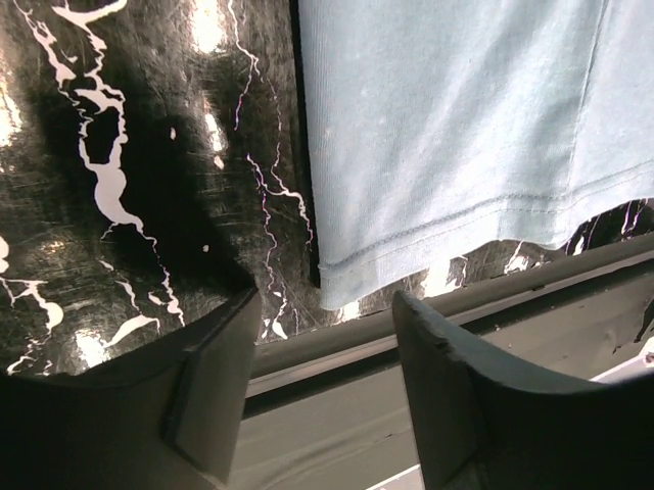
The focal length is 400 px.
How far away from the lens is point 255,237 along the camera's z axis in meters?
0.139

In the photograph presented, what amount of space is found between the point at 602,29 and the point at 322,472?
0.260m

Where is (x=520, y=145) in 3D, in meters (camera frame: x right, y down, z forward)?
(0.081, -0.043, 0.166)

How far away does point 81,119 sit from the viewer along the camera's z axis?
0.325 feet

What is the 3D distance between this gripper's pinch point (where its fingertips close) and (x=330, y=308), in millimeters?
14

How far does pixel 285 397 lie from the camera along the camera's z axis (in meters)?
0.191

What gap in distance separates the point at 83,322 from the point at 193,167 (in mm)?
62

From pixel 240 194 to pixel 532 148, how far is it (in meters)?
0.125

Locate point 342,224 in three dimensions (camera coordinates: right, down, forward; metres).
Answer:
(0.005, -0.009, 0.149)

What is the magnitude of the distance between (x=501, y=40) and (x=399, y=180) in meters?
0.059

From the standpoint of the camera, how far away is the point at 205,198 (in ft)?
0.406

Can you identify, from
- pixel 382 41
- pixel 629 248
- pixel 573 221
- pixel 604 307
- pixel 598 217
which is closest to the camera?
pixel 382 41

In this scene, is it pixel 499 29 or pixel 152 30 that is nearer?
pixel 152 30

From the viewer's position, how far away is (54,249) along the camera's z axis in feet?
0.367

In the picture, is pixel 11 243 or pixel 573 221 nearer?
pixel 11 243

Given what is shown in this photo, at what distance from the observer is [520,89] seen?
5.98 inches

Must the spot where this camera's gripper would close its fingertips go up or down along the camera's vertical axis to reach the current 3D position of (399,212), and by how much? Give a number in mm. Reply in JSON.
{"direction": "up", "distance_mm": 34}

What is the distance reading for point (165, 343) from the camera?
0.299 feet

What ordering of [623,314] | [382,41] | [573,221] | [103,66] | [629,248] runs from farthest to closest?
[623,314] > [629,248] > [573,221] > [382,41] > [103,66]

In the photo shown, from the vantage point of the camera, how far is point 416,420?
114 millimetres

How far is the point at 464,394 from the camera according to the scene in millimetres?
75

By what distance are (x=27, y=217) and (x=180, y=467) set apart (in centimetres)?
7.8

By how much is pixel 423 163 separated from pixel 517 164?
4.8 cm

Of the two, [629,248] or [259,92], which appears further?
[629,248]

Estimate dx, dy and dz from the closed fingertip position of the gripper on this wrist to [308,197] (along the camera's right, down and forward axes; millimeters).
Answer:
(-5, -37, -9)

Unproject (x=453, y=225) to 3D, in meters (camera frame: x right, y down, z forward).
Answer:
(0.054, -0.010, 0.174)

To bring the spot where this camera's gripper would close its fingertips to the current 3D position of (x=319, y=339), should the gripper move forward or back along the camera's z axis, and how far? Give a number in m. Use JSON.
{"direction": "forward", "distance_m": 0.032}
